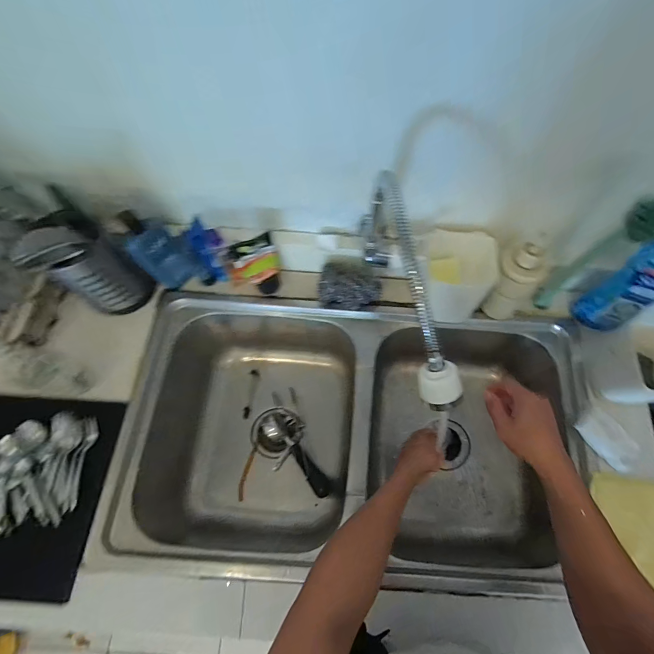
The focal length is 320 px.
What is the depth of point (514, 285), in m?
0.52
